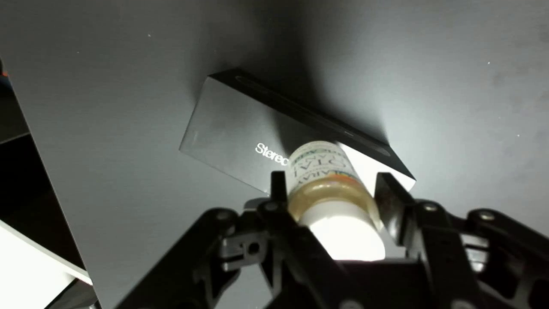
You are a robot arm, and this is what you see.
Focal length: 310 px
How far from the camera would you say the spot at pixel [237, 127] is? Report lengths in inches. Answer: I'd estimate 10.8 in.
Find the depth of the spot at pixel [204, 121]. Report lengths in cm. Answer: Looks like 27.6 cm.
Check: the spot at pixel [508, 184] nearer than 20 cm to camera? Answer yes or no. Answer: No
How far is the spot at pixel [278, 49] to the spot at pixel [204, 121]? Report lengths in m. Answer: I get 0.128 m.
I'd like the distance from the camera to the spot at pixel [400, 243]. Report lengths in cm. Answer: The depth is 13.8 cm.
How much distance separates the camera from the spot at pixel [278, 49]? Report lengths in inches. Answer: I'd say 13.6 in.
